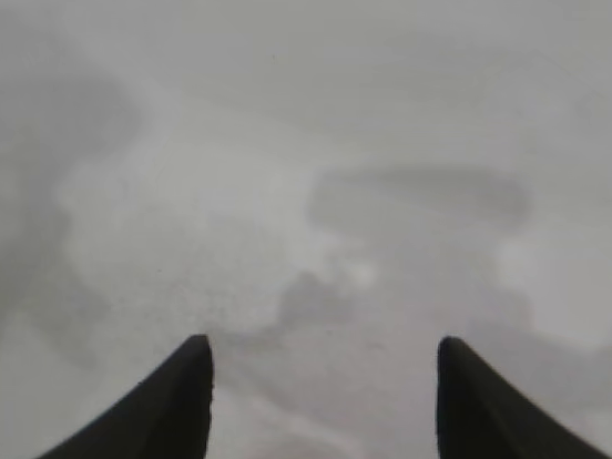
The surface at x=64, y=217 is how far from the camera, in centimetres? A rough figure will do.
The surface at x=64, y=217 sits about 29 centimetres away.
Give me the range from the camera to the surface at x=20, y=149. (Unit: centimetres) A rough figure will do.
30 centimetres.
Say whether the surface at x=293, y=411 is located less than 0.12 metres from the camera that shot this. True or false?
false
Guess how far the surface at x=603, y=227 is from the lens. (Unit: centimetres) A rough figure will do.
Roughly 24 centimetres.
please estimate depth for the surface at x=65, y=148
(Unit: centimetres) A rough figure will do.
I'd estimate 29 centimetres.
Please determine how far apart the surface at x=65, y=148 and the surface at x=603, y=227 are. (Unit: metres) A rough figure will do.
Looks like 0.25 metres.
